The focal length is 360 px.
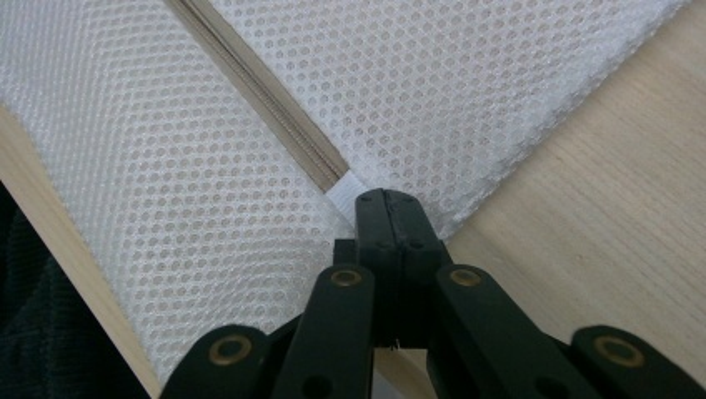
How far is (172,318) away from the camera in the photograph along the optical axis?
0.332 ft

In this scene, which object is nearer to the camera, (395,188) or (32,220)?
(395,188)

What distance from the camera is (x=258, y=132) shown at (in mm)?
121

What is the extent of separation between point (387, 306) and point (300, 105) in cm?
7.4

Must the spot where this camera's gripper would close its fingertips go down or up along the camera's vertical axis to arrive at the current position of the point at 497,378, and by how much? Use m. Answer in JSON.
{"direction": "down", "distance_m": 0.017}

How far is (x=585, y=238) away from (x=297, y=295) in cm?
8.1

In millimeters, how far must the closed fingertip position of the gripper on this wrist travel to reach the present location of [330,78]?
49

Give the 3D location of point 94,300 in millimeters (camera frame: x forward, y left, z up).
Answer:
(129, 93, -36)

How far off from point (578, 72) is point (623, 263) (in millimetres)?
55

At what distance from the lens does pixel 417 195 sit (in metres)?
0.098

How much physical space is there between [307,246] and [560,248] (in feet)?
0.232

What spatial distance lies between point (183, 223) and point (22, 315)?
4.78 inches

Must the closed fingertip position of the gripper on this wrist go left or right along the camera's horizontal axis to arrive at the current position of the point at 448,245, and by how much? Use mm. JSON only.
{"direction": "right", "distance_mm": 19}

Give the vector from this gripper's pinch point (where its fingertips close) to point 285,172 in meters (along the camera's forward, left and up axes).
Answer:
(0.005, 0.030, 0.015)

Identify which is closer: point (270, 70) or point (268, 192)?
point (268, 192)

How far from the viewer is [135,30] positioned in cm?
13.5

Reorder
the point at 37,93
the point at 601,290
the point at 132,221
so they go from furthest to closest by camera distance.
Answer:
the point at 37,93, the point at 132,221, the point at 601,290

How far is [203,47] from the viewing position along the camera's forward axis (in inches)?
5.08

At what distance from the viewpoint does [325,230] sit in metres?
0.095

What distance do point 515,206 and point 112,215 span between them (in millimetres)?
134

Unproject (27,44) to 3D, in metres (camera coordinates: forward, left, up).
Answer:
(0.147, 0.133, 0.063)

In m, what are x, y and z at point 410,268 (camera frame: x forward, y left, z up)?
(0.072, -0.012, -0.014)

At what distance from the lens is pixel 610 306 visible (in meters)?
0.098

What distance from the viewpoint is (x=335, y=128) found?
0.116 metres

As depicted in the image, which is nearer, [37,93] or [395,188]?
[395,188]

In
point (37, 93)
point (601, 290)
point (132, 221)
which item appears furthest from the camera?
point (37, 93)

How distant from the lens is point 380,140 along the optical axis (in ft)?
0.370
